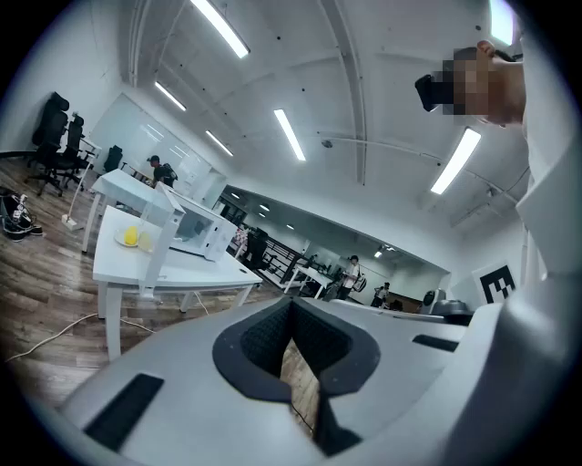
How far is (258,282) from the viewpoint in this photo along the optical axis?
92.1 centimetres

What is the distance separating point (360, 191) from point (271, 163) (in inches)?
132.84

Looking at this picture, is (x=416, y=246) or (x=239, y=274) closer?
(x=239, y=274)

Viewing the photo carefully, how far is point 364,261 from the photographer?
5.489 meters

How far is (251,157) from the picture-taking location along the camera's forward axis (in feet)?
17.558

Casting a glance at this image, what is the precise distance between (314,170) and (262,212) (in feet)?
10.336

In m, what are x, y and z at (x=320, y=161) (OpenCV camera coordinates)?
(0.836, -2.040, 3.624)

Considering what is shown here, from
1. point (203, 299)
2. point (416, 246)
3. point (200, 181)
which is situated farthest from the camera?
point (200, 181)

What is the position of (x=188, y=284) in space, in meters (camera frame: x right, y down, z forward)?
(-0.392, 0.200, 0.435)

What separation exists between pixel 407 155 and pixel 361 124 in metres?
1.115

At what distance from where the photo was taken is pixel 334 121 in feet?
7.521

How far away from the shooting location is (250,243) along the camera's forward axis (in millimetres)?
2585

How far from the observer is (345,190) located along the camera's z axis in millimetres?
3516

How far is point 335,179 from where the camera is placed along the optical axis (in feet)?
12.139

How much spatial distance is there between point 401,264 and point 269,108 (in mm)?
7248

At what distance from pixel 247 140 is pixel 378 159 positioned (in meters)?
4.410

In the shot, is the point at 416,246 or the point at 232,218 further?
the point at 232,218

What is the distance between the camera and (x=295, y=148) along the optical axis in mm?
2485

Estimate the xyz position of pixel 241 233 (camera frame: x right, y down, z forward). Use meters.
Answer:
(-1.148, 0.001, 3.097)

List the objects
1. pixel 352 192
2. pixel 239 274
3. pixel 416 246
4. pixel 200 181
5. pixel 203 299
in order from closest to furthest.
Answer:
pixel 239 274
pixel 203 299
pixel 416 246
pixel 352 192
pixel 200 181

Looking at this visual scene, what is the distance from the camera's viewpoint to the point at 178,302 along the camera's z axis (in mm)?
1093

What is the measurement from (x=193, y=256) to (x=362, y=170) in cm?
355.9

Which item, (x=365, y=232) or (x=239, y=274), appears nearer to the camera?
(x=239, y=274)
